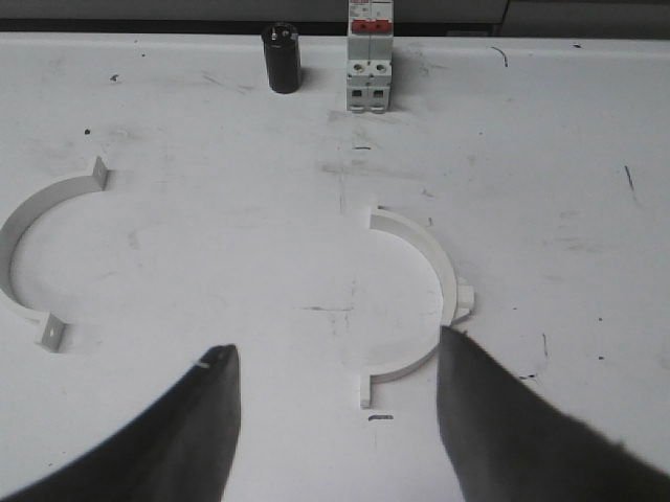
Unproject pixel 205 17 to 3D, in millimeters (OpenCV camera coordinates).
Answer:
(-121, -213, 499)

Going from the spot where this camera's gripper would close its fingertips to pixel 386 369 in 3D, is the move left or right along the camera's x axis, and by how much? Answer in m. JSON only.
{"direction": "right", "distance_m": 0.031}

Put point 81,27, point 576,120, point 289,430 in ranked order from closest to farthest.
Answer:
point 289,430 < point 576,120 < point 81,27

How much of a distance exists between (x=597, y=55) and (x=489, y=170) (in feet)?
0.568

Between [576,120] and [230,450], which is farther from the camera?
[576,120]

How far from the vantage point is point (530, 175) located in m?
0.409

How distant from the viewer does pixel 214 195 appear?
0.407 metres

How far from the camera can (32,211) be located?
39.3 cm

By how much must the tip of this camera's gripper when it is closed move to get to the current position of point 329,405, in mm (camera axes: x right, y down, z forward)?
(-5, 73, 209)

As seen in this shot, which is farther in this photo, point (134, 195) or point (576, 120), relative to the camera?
point (576, 120)

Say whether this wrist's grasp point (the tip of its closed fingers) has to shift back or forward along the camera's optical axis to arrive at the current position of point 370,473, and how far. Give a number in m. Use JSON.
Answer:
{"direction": "forward", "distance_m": 0.189}

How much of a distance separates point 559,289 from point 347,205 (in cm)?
16.3

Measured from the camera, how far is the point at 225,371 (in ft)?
0.329

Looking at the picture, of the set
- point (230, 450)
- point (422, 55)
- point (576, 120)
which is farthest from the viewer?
point (422, 55)

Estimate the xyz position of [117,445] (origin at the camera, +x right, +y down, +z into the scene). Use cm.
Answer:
(-3.1, 3.0, 7.5)

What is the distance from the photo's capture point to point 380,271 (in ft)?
1.217

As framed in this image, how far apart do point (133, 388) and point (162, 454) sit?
0.287 m

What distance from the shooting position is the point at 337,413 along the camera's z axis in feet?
1.059

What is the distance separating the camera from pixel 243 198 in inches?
15.95

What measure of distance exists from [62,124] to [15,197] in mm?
77

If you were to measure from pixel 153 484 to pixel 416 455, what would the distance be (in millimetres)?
273

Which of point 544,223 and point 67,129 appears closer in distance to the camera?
point 544,223

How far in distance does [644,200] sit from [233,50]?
14.68 inches

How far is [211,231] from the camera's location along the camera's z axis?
1.280 feet

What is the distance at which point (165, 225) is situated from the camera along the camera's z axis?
39.4 centimetres

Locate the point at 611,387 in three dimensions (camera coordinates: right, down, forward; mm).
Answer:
(176, 93, 326)

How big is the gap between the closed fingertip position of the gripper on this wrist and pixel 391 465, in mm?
219
